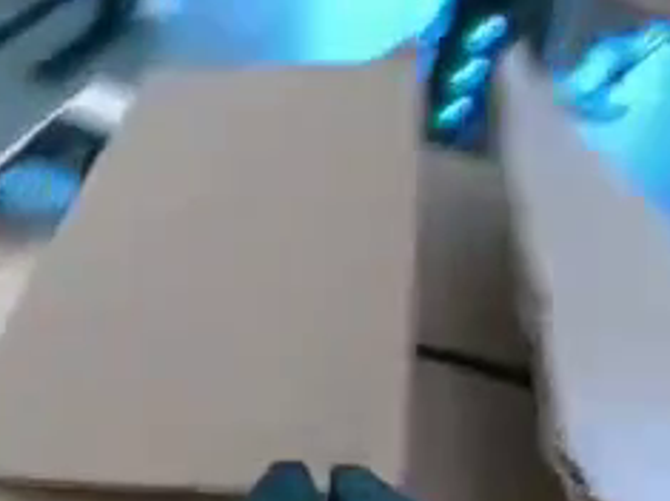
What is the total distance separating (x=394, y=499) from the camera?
0.091m

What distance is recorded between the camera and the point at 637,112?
3137 millimetres

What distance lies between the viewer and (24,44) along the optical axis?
2697mm

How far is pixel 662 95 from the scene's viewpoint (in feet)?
10.788

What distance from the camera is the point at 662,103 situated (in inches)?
127.29
